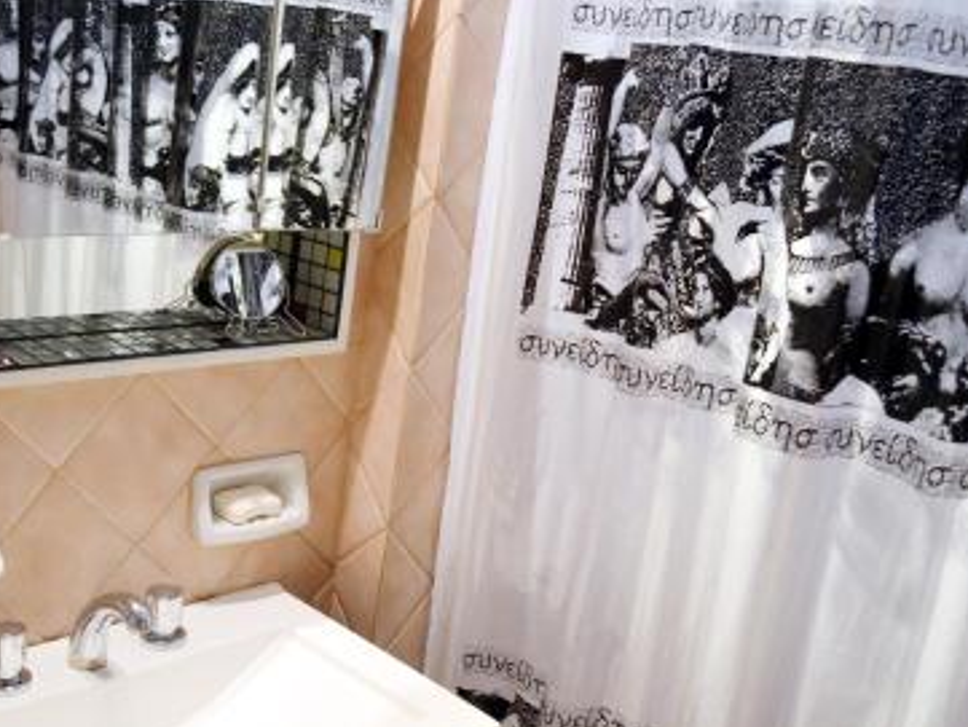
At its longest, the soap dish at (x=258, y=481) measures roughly 14 centimeters.
